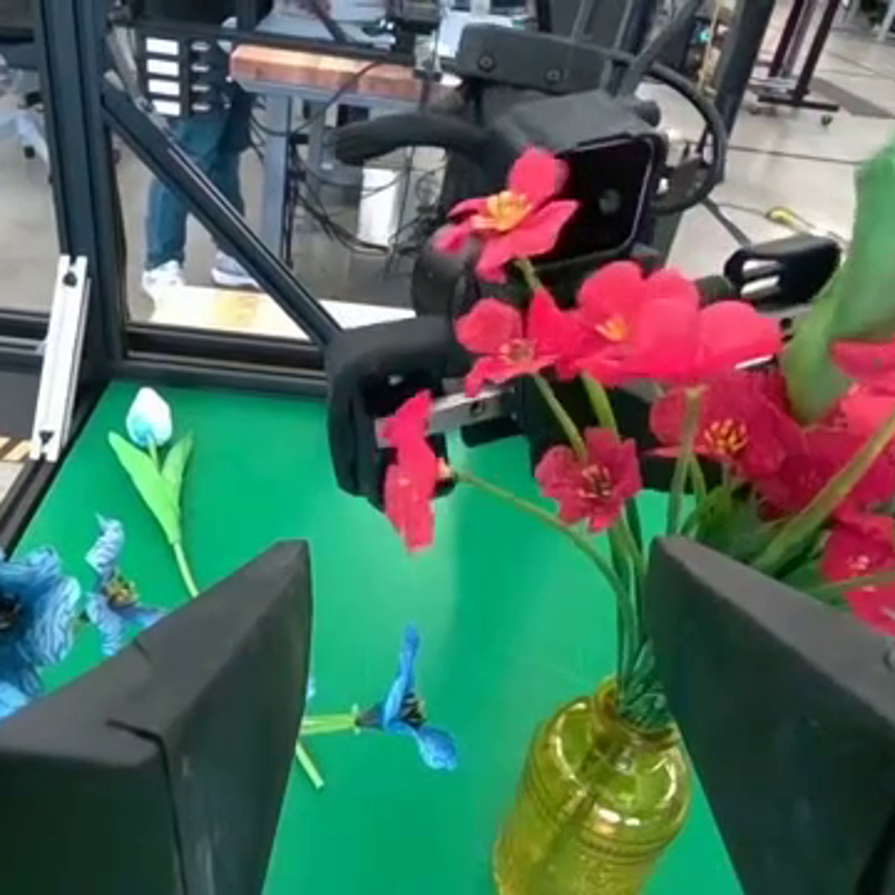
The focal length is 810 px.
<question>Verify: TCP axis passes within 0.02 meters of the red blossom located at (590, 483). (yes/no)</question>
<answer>no</answer>
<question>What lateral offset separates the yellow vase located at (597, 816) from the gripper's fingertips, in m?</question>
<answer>right by 0.066 meters</answer>
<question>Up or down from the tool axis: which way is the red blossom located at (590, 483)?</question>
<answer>down</answer>
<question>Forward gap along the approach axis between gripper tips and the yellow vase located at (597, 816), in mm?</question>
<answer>137 millimeters</answer>
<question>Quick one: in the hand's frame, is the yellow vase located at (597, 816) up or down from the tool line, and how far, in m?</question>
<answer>down by 0.182 meters</answer>
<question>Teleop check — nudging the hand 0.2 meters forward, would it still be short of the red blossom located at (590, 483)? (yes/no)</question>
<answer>no</answer>
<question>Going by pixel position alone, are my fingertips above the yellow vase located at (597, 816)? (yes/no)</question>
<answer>yes</answer>
